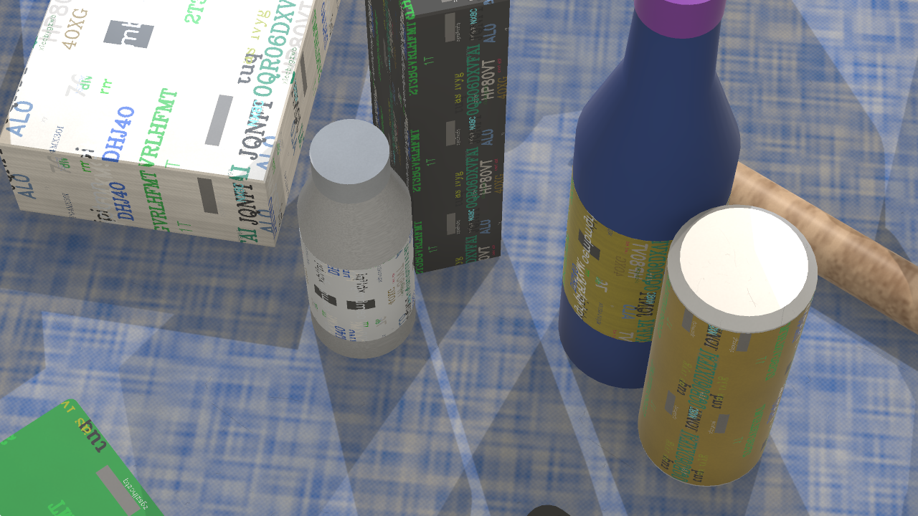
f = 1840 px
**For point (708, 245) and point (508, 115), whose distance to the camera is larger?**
point (508, 115)

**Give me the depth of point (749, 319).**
about 25.0 inches

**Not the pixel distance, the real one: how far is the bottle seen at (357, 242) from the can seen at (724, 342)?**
about 5.9 inches

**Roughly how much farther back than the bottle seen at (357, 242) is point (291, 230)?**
about 4.3 inches

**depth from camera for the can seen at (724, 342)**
about 25.4 inches

